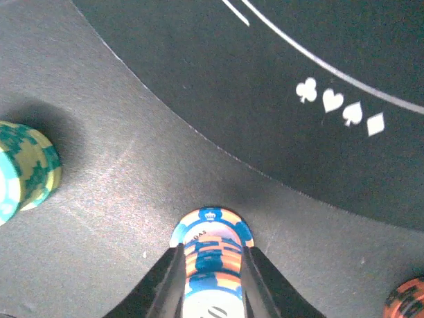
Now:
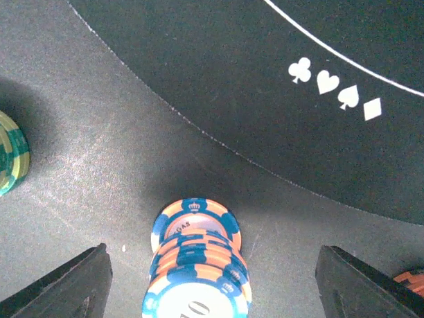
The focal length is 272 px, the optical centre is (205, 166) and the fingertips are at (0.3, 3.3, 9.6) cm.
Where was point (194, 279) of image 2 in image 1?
[215, 286]
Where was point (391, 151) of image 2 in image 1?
[393, 164]
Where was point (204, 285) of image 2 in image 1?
[223, 292]
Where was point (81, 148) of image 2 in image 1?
[107, 163]
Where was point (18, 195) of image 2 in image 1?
[49, 205]
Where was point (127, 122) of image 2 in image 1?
[149, 139]
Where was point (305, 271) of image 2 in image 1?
[316, 277]
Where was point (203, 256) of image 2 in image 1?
[220, 261]
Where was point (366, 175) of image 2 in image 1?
[371, 187]
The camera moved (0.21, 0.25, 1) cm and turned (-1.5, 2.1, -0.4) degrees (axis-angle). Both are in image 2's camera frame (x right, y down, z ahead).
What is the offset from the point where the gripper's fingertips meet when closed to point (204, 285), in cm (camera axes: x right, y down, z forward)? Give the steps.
Match in image 1: (223, 292)
Lens distortion: small
With the camera's turn undone = (223, 292) rotated by (1.5, -2.1, 0.4) degrees = (212, 283)
Shift in x = 212 − 204 = 8 px, too small to triangulate
Estimated depth ≈ 9.3 cm
Right of the camera = (x − centre x) × depth / focal length = (204 − 205) × 9.3 / 272 = 0.0 cm
Down from the camera = (y − centre y) × depth / focal length = (285 − 166) × 9.3 / 272 = 4.1 cm
From the fingertips = (right, down, depth) − fingertips = (0.0, 4.1, 9.3) − (0.3, 3.3, 9.6) = (-0.3, 0.8, -0.3) cm
Would the fingertips close on that exact spot? yes
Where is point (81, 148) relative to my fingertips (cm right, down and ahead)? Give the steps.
Match in image 1: (107, 163)
Lens distortion: small
With the camera's turn undone = (107, 163) rotated by (1.5, -2.1, 0.4) degrees = (96, 155)
Shift in x = 96 − 81 = 15 px
Pixels from centre = 96 − 205 = -109 px
Depth = (focal length × move right − pixels from centre × move ahead) / shift = (272 × 0.21 − (-109) × 1) / 15 = (57.12 − (-109)) / 15 = 166.12 / 15 = 11.1 cm
Right of the camera = (x − centre x) × depth / focal length = (81 − 205) × 11.1 / 272 = -5.1 cm
Down from the camera = (y − centre y) × depth / focal length = (148 − 166) × 11.1 / 272 = -0.7 cm
From the fingertips = (right, down, depth) − fingertips = (-5.1, -0.7, 11.1) − (0.3, 3.3, 9.6) = (-5.4, -4.0, 1.5) cm
Would the fingertips close on that exact spot? no
